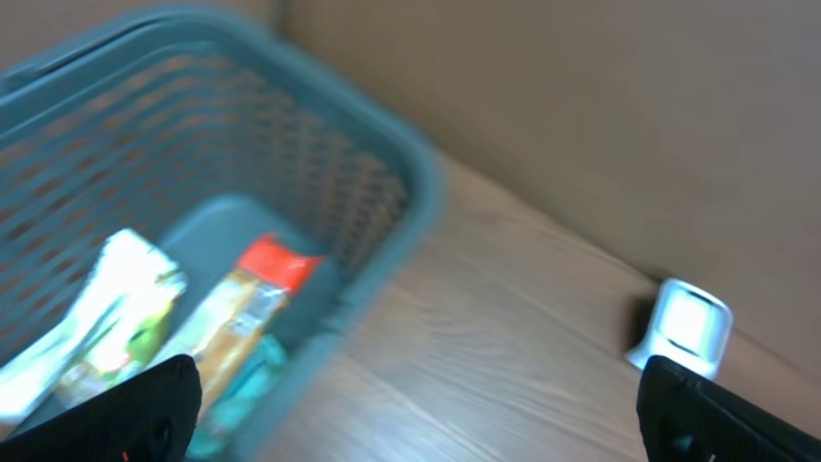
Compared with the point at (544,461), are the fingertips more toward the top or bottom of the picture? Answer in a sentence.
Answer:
The fingertips are nearer the top of the picture than the point at (544,461).
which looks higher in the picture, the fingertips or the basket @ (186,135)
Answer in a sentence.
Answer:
The basket @ (186,135) is higher in the picture.
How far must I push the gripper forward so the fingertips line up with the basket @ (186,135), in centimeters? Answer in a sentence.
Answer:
Only counting the approach direction, the basket @ (186,135) is forward of the fingertip plane by 36.0 cm.
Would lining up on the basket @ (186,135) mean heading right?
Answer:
no
